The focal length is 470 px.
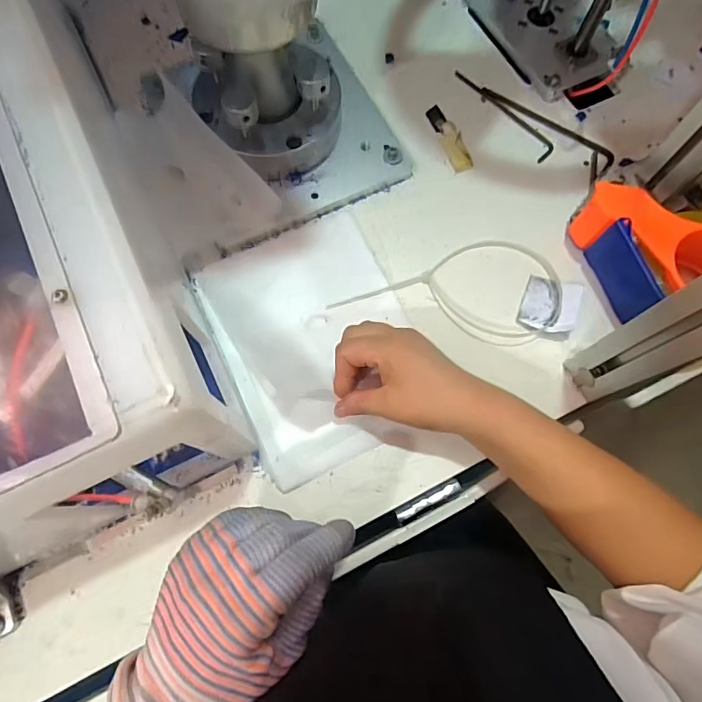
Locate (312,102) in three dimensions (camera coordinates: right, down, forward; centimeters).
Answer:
(-3.6, -23.3, 44.0)

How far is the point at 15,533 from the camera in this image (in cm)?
37.7

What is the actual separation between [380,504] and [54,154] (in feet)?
1.062

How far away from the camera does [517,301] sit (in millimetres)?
436

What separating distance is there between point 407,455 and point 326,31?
46.6 centimetres

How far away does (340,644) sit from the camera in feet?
0.853

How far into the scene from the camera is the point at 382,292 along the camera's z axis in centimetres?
43.7

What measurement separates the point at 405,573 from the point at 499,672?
0.281ft

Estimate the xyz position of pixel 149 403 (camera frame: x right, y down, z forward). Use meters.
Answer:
(-0.092, 0.024, 0.215)

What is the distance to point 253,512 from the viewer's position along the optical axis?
0.969 ft

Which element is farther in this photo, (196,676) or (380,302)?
(380,302)

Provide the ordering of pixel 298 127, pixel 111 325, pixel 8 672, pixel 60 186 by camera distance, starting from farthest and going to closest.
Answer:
pixel 298 127 > pixel 8 672 > pixel 60 186 > pixel 111 325

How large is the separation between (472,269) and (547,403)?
0.464 ft

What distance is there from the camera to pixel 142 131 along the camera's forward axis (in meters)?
0.463

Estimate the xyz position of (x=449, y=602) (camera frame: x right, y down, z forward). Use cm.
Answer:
(5.8, 14.6, 27.3)

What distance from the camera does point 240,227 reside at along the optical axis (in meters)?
0.438

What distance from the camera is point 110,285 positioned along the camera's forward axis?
9.15 inches

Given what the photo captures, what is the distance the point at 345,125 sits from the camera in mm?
476

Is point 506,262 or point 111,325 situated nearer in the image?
point 111,325

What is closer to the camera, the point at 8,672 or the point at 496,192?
the point at 8,672

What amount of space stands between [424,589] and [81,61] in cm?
61.4

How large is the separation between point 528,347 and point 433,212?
162mm

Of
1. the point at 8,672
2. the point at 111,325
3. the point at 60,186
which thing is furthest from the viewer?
the point at 8,672
